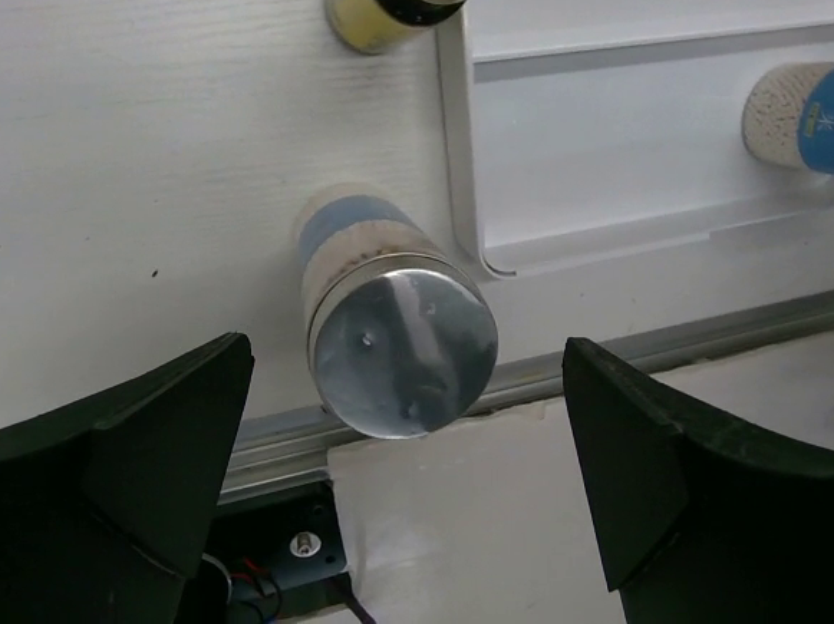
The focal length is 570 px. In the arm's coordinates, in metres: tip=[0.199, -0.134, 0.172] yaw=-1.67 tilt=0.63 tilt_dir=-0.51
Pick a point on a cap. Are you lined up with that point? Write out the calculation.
Cap: pixel (402, 352)
Where the gripper would land if lowered vertically: (391, 328)
Gap right in the image ≈ 0.003 m
Gap up in the image ≈ -0.008 m
Image right, in the arm's axes = (cos(yaw), sin(yaw)) = (cos(-1.67), sin(-1.67)) = (-0.099, -0.995)
Image up, in the arm's axes = (-sin(yaw), cos(yaw)) = (0.995, -0.099)
Move = gap right · image right + gap up · image up = 0.003 · (-0.099, -0.995) + (-0.008) · (0.995, -0.099) = (-0.008, -0.002) m
Target = tip + move = (0.199, -0.134) + (-0.008, -0.002) = (0.191, -0.136) m
Length of the move = √((-0.008)² + (-0.002)²) = 0.008 m
Lined up (within 0.02 m)? 0.008 < 0.02, so yes
